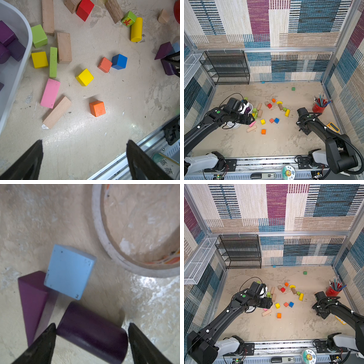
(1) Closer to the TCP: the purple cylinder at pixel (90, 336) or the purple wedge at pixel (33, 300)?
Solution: purple cylinder
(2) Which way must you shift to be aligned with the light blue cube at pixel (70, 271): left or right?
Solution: left
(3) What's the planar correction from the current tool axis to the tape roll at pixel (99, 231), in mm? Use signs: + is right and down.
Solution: (4, -81)
